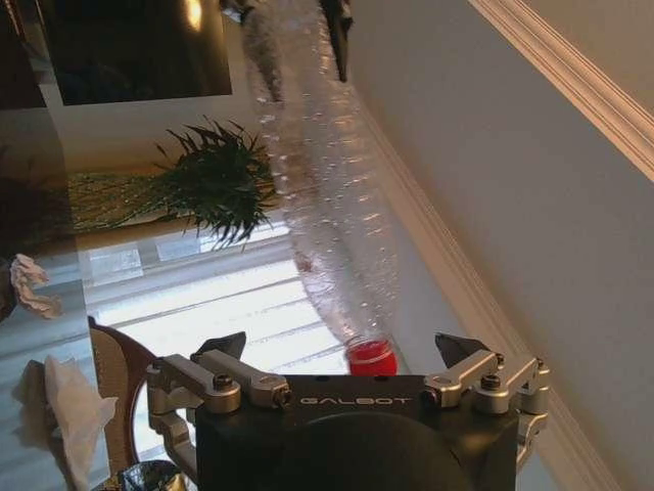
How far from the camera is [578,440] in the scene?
166.4 centimetres
